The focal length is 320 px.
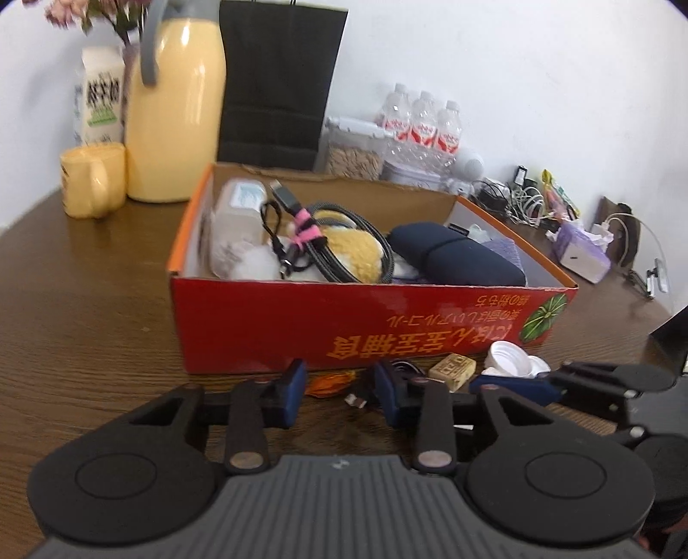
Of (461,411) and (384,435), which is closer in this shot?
(461,411)

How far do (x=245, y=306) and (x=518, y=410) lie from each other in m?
0.126

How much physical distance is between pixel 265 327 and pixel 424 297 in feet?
0.298

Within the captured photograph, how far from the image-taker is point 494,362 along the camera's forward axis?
0.223m

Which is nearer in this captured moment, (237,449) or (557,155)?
(237,449)

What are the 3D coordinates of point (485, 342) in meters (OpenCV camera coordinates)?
(0.116, 0.045, 0.240)

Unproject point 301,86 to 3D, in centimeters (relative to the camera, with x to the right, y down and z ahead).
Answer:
(-6.7, -33.1, 45.4)

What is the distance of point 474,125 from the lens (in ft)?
2.177

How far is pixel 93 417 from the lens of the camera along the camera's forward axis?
0.424 ft

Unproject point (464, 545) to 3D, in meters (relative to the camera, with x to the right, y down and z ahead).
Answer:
(0.019, 0.040, 0.035)

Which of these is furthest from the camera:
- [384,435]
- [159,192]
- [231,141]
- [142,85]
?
[231,141]

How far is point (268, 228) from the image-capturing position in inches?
8.51

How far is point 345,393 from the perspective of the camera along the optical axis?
0.622 feet

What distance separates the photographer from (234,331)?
16.1 cm

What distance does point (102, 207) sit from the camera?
0.931ft

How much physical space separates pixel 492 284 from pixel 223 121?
47.8 centimetres

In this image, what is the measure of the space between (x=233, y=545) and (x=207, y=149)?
0.455 m

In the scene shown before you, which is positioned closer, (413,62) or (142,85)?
(142,85)

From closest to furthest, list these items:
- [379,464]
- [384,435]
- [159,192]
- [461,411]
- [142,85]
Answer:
[379,464], [461,411], [384,435], [142,85], [159,192]

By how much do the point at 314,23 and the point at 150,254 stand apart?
1.445 ft

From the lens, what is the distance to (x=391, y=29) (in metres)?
0.503

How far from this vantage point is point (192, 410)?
3.06 inches

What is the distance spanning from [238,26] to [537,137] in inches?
31.21
